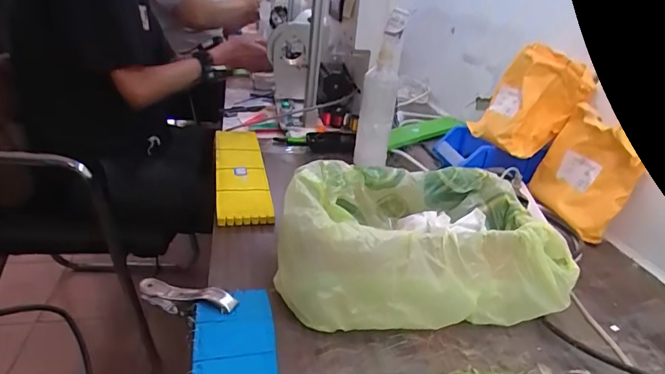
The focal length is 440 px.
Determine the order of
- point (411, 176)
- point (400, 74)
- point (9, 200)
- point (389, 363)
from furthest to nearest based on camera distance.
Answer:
point (400, 74) > point (9, 200) > point (411, 176) > point (389, 363)

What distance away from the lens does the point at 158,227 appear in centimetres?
97.5

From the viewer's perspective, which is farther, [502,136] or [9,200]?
[9,200]

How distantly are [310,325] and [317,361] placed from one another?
0.039 meters

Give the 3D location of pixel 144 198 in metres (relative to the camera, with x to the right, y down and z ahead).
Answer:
(-0.393, 0.025, 0.913)

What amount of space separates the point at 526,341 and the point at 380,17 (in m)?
0.576

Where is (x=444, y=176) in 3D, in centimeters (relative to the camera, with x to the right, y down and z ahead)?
(13.7, -1.3, 53.5)

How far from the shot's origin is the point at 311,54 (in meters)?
0.739

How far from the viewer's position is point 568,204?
0.676 metres

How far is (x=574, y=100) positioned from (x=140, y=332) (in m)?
1.159

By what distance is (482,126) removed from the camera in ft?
2.629

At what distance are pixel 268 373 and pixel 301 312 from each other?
8.8 centimetres

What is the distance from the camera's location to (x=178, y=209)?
934 mm

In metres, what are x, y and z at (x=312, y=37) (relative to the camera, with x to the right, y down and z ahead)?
(-0.033, -0.247, 0.722)

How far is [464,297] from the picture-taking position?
422mm

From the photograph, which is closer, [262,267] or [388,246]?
[388,246]

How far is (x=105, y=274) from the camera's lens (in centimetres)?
152.6

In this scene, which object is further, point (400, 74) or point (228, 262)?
point (400, 74)

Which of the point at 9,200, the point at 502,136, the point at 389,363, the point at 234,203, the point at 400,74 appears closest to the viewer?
the point at 389,363

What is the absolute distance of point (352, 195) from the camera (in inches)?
19.90

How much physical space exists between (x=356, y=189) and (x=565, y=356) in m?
0.278

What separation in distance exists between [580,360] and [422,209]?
22.7 cm

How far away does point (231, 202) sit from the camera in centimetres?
60.4
